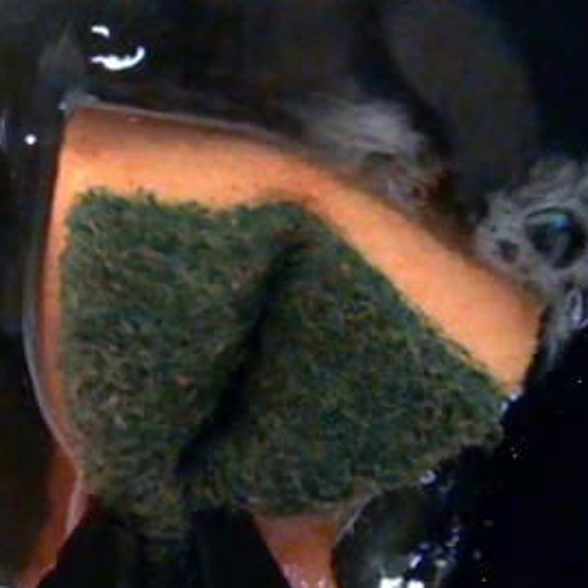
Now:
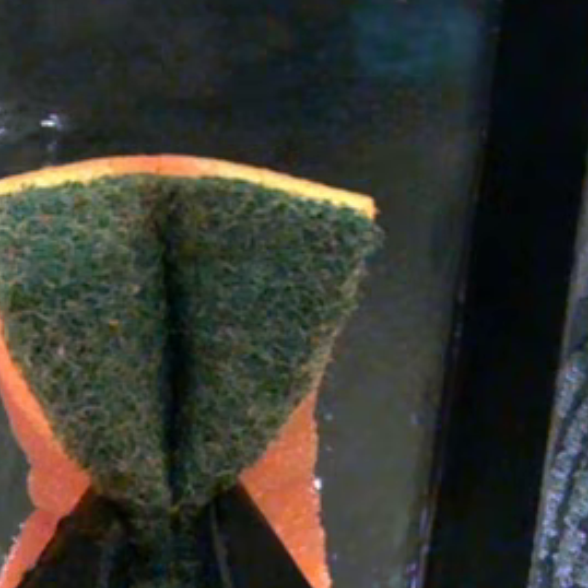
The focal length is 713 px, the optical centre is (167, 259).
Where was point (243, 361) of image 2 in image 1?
moved
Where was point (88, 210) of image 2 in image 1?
moved
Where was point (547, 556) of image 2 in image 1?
out of view
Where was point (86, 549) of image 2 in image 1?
on the gripper
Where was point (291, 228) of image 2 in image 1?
moved
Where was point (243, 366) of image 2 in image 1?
moved
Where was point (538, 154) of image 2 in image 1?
out of view
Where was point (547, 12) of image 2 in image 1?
out of view
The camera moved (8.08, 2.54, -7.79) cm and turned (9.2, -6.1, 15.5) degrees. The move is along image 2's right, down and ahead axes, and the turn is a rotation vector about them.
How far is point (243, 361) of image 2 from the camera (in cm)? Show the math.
In image 1: it moved, so can't triangulate
Estimated depth ≈ 8.0 cm
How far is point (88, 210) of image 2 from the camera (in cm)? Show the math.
In image 1: it moved, so can't triangulate
Estimated depth ≈ 8.1 cm
